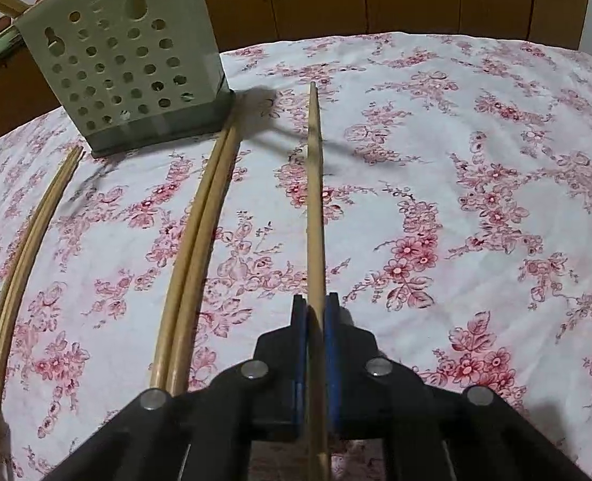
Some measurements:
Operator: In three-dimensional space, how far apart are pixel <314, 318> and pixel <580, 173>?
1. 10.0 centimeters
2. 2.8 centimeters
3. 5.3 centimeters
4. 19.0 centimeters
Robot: 4. 19.0 centimeters
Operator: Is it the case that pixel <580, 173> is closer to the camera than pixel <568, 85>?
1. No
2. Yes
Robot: 2. Yes
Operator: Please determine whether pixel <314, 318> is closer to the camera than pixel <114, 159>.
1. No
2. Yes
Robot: 2. Yes
